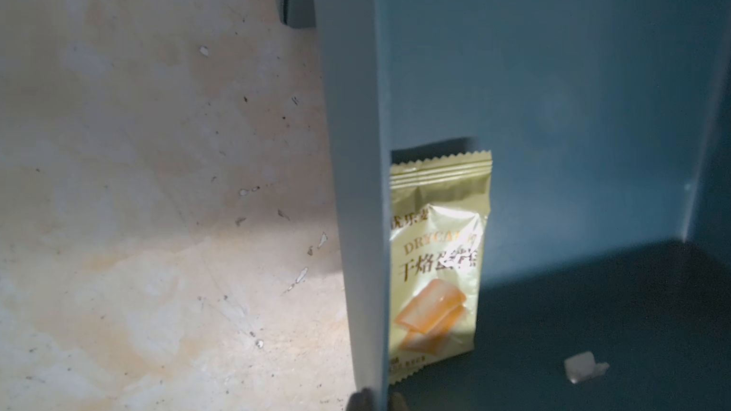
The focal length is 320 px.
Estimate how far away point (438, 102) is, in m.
0.11
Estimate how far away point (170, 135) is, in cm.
15.4
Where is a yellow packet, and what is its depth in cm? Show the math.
Location: (440, 189)
Edge pixels: (439, 360), (441, 157)
Size in the image = sqrt((441 - 439)^2 + (360 - 157)^2) = 203 px
Actual size ≈ 6.9 cm
Depth = focal length * actual size / size in the image = 320 * 6.9 / 203 = 10.9 cm
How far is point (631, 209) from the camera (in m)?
0.14
